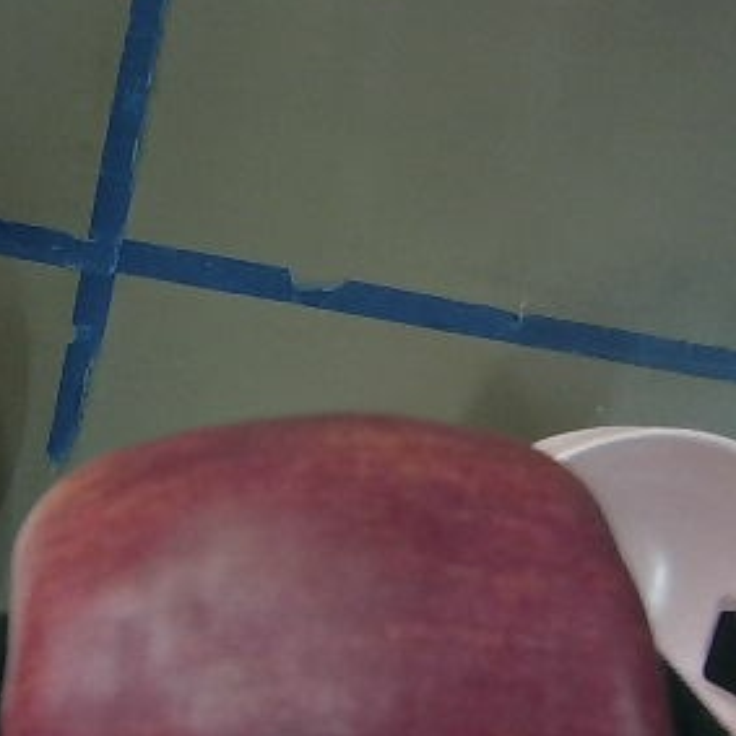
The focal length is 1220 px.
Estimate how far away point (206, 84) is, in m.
0.333
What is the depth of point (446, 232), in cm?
35.5
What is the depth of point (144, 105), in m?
0.332
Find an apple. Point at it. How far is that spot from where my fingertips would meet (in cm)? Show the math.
Where the fingertips would meet: at (306, 675), depth ≈ 15.9 cm
Apple: at (339, 729), depth ≈ 11.1 cm
Ahead = object depth - fingertip depth = 11.1 - 15.9 = -4.8 cm
Right of the fingertips ≈ 0.0 cm
Down from the fingertips ≈ -0.7 cm
Total distance = sqrt(ahead^2 + right^2 + down^2) = sqrt((-4.8)^2 + 0.0^2 + (-0.7)^2) = 4.9 cm
